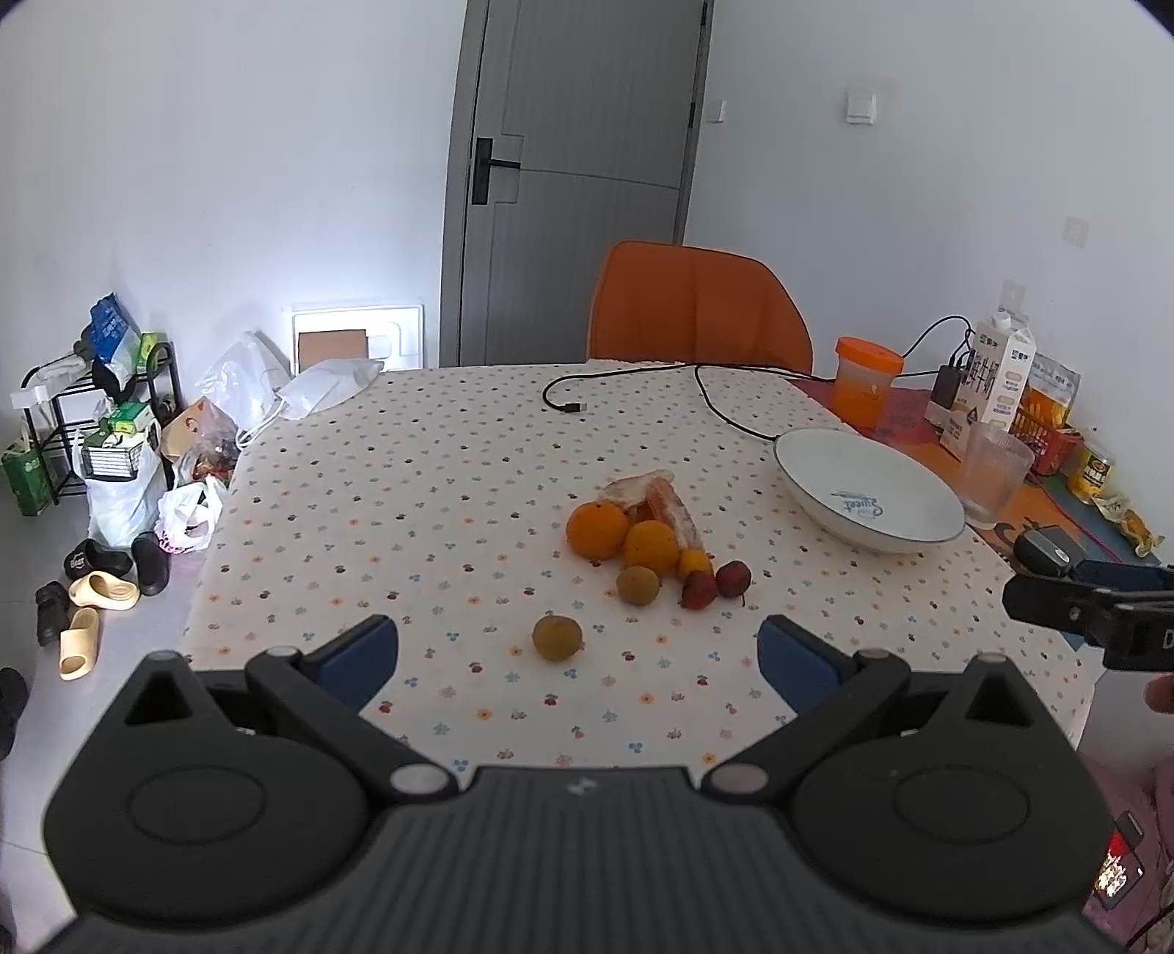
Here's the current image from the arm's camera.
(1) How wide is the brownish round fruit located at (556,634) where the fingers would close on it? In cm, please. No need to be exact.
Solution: 3 centimetres.
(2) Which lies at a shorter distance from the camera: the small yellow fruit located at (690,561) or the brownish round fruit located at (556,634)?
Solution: The brownish round fruit.
